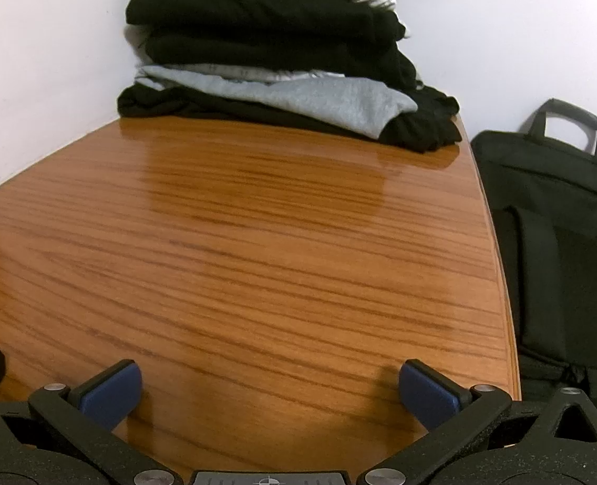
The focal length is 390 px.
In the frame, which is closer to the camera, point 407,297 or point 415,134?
point 407,297

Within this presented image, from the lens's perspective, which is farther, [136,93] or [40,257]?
[136,93]

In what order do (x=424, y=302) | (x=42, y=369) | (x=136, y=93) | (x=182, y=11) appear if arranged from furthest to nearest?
(x=136, y=93) → (x=182, y=11) → (x=424, y=302) → (x=42, y=369)

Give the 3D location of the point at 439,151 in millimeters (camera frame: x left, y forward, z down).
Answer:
(-149, 392, -98)

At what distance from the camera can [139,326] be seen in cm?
18.0

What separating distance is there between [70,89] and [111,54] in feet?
0.254

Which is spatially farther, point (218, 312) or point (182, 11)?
point (182, 11)

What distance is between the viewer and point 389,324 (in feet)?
0.632

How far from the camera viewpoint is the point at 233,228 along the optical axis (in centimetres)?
25.3

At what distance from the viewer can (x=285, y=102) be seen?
404 mm

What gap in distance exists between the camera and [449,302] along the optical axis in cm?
20.8

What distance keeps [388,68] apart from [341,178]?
179 mm

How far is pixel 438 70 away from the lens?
1.910 feet

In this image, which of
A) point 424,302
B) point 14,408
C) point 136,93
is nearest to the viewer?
point 14,408

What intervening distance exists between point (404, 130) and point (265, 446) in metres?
0.336

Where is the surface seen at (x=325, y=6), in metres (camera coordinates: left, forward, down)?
(-0.032, 0.361, -0.249)

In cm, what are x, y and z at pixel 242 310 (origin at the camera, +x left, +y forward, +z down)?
(2.8, 19.5, 3.4)

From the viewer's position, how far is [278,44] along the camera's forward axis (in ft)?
1.329

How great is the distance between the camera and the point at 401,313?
0.655 feet

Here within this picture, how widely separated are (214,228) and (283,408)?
13.7cm

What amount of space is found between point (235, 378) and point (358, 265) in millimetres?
103

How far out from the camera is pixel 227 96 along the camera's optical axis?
1.378 feet

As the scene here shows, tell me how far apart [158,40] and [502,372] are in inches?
18.89
